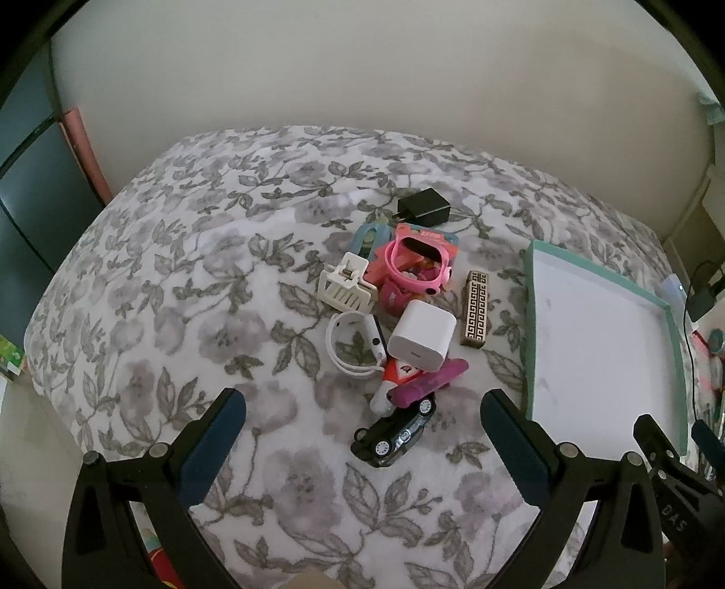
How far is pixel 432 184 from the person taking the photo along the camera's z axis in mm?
371

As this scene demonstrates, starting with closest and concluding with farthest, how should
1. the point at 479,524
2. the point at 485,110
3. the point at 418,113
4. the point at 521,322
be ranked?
the point at 479,524
the point at 521,322
the point at 485,110
the point at 418,113

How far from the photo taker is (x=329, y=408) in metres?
0.217

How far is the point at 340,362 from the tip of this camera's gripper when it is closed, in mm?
91

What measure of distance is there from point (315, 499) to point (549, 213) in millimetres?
478

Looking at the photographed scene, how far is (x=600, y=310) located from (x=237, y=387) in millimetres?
418

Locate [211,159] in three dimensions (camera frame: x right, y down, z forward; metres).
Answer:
(-0.314, -0.317, 0.460)

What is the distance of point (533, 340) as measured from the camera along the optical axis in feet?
0.701

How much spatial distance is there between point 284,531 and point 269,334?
0.581 feet

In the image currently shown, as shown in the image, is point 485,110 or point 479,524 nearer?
point 479,524

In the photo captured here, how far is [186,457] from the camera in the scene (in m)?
0.061

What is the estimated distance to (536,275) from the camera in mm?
282

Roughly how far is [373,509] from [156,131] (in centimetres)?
109.6

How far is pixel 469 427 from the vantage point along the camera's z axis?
20.5cm

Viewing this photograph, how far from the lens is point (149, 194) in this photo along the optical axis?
1.367 feet

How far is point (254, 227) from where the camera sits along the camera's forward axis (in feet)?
1.047

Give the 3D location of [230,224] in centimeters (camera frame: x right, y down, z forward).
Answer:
(-17.0, -11.3, 32.1)

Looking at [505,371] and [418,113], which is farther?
[418,113]

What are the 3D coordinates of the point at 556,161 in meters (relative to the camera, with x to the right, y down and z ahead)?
(0.410, -0.313, 0.416)

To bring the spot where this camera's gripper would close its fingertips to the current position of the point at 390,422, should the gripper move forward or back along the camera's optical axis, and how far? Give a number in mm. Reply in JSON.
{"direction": "forward", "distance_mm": 59}

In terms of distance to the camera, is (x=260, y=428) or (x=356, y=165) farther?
(x=356, y=165)

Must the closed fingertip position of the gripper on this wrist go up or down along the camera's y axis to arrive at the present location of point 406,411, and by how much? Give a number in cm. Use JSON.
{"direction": "down", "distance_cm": 3.8}

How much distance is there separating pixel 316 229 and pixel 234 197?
0.168 meters

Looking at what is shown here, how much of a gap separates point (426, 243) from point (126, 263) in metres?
0.429

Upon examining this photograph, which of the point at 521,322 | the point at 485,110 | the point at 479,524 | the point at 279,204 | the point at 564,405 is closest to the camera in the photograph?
the point at 479,524

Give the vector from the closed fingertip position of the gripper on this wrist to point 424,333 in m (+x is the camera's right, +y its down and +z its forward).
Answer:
(0.046, -0.019, 0.070)

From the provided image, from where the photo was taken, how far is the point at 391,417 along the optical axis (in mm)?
193
